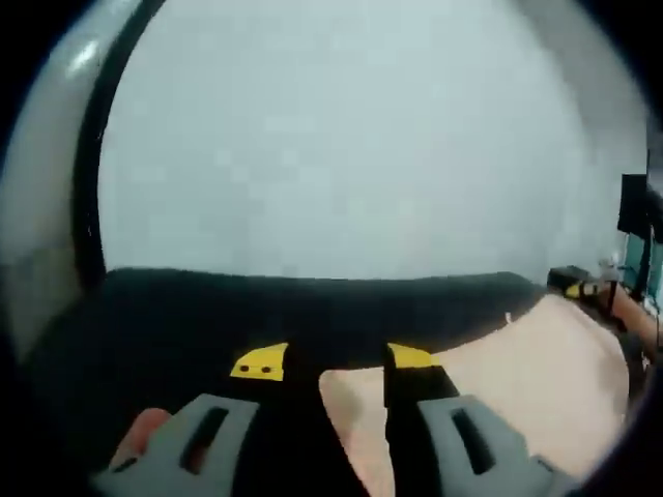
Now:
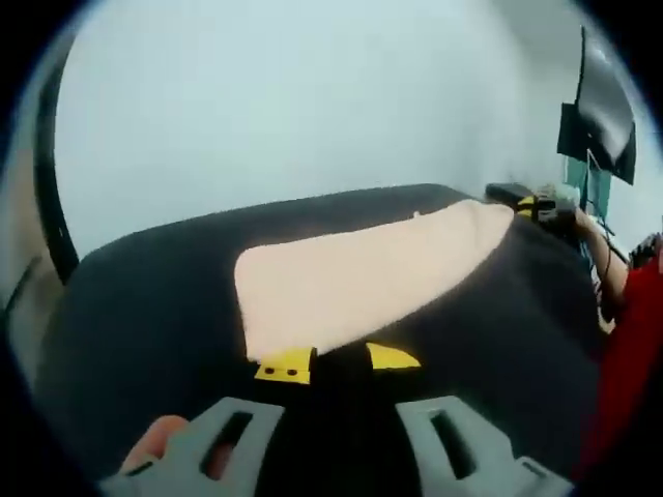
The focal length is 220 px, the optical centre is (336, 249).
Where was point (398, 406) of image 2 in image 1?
on the gripper
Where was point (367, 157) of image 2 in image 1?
[455, 243]
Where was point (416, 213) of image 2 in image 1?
[507, 318]
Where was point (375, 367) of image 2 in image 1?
on the gripper
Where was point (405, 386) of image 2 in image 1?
on the gripper
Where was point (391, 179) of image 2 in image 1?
[472, 268]
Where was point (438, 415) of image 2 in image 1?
on the gripper
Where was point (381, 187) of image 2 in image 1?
[462, 277]
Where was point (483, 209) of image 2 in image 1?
[559, 308]
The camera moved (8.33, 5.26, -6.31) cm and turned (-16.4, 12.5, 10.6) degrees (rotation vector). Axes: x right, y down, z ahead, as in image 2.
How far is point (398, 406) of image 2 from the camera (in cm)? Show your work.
In image 1: it moves with the camera, so can't triangulate
Estimated depth ≈ 5.5 cm
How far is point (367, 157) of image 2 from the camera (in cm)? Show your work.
In image 1: (455, 243)
Lens distortion: too large to triangulate
Estimated depth ≈ 58.6 cm
